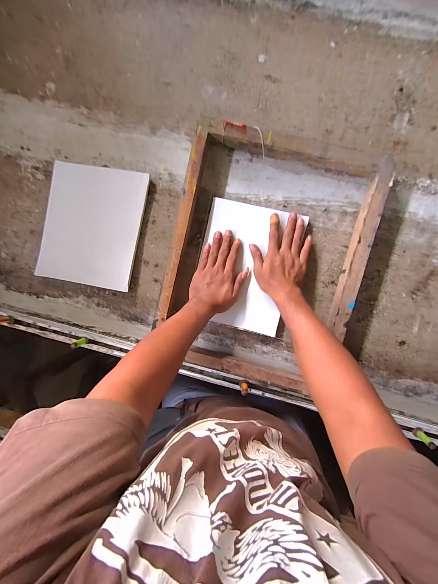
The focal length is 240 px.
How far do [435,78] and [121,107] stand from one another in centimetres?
64.2

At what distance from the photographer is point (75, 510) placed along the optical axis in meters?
0.19

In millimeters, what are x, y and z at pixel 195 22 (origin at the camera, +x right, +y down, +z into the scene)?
(-49, -561, 506)

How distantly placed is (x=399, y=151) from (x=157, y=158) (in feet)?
1.67

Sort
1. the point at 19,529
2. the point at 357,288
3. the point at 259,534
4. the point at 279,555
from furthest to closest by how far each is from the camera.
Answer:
the point at 357,288, the point at 259,534, the point at 279,555, the point at 19,529

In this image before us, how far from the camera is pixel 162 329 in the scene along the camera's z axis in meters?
0.41

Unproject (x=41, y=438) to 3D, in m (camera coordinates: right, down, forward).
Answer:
(-0.174, 0.143, 0.238)

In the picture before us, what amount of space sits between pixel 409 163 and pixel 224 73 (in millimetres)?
430

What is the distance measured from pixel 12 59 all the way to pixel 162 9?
34.8 centimetres

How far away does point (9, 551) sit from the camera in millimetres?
158

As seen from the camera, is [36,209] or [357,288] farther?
[36,209]

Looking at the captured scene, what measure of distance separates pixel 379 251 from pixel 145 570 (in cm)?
59.8

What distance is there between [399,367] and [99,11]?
39.51 inches

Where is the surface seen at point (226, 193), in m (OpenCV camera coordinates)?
(0.017, -0.220, 0.545)

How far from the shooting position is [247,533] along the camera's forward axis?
0.22 m

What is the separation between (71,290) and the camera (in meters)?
0.58

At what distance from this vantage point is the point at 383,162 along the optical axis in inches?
18.22

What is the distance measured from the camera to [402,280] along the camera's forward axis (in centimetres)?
52.3

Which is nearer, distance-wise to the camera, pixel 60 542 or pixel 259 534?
pixel 60 542

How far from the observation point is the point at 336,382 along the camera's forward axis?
1.187ft

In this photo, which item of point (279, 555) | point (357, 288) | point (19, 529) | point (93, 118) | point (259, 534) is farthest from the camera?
point (93, 118)

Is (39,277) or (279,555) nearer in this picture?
(279,555)

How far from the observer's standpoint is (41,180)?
0.56m
